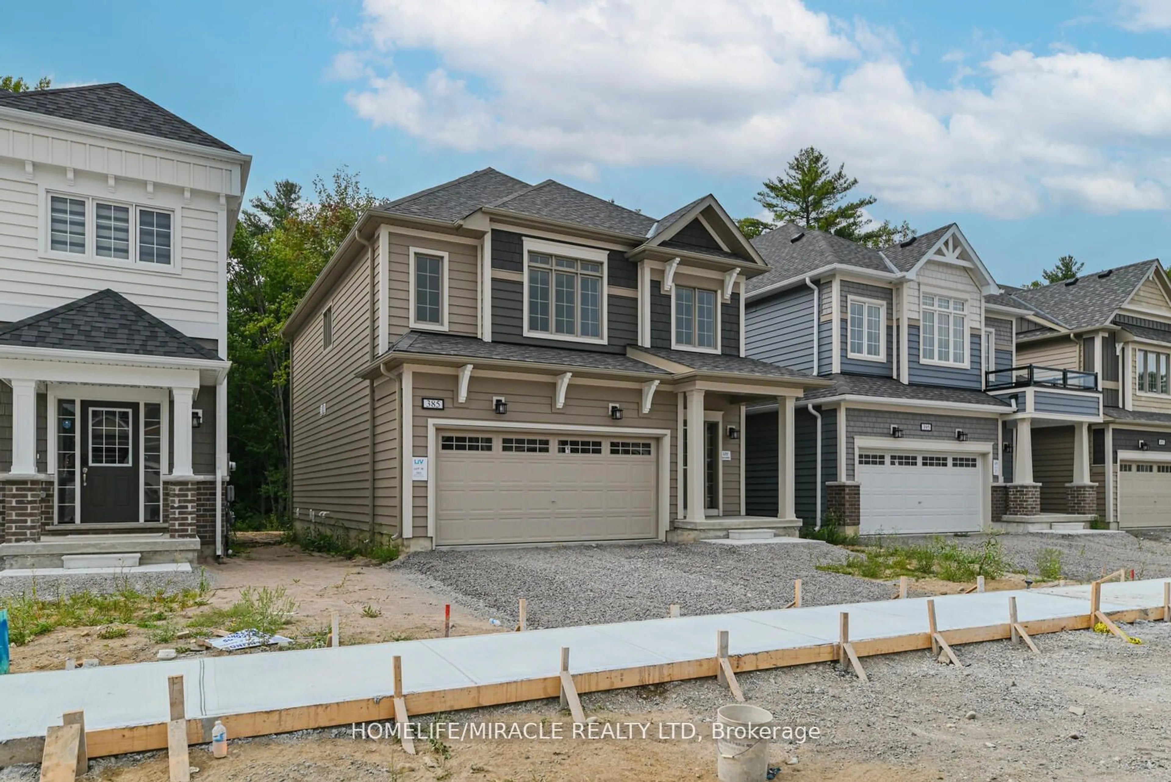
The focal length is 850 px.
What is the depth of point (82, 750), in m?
4.47
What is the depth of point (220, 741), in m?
4.82
